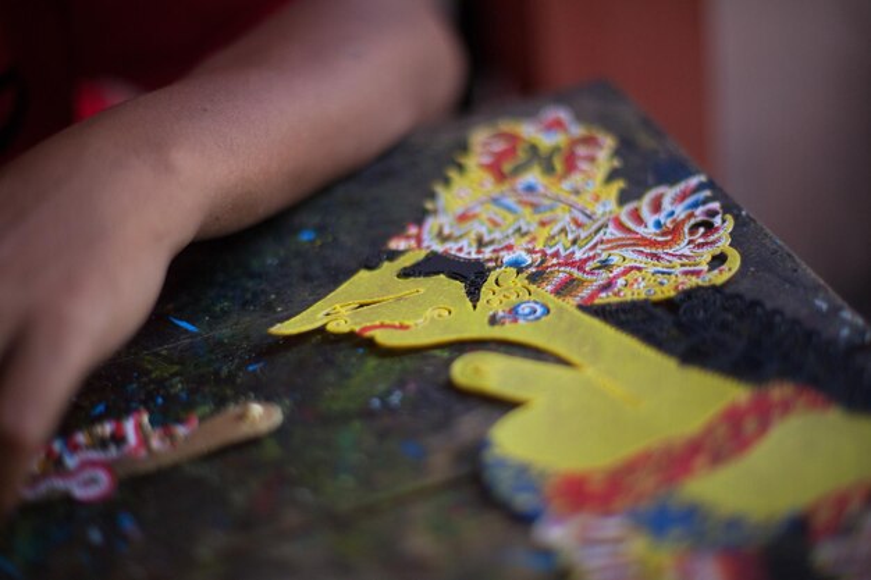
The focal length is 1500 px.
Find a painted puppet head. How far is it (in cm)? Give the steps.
Position in the image: (532, 237)
Endpoints: (277, 328), (711, 199)
Apparent span = √((711 - 277)² + (328 - 199)²) = 453 px
Real span ≈ 17.0 cm
Depth = focal length × real span / apparent span = 1500 × 17.0 / 453 = 56.3 cm
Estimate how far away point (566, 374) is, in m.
0.48
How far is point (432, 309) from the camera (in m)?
0.53
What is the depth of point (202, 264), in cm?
59.3
